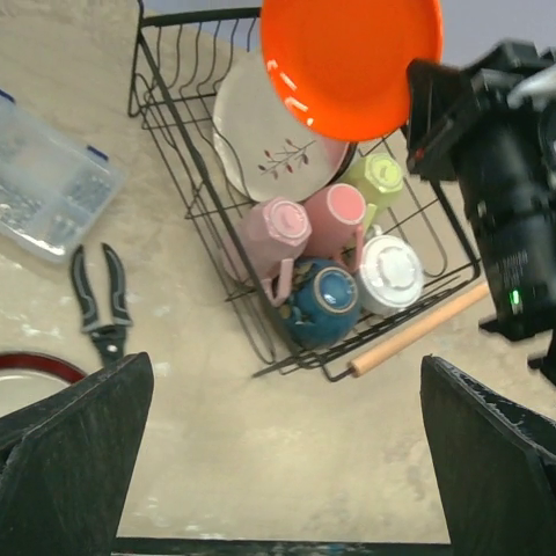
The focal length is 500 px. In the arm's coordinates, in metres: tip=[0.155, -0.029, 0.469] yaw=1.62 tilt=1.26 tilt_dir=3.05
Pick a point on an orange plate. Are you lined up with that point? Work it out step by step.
Orange plate: pixel (342, 45)
Going straight down, the gripper lands at: (125, 449)
Offset right in the image ~ 0.090 m
Offset up in the image ~ 0.292 m
Image right, in the arm's axes = (cos(yaw), sin(yaw)) = (cos(1.62), sin(1.62)) = (-0.049, 0.999)
Image up, in the arm's axes = (-sin(yaw), cos(yaw)) = (-0.999, -0.049)
Move = offset right * image right + offset up * image up = 0.090 * (-0.049, 0.999) + 0.292 * (-0.999, -0.049) = (-0.296, 0.076) m
Goal = tip + move = (0.155, -0.029) + (-0.296, 0.076) = (-0.141, 0.047) m
Length of the move = sqrt((-0.296)**2 + 0.076**2) = 0.306 m
Lined up (within 0.02 m)? 0.306 >= 0.02, so no
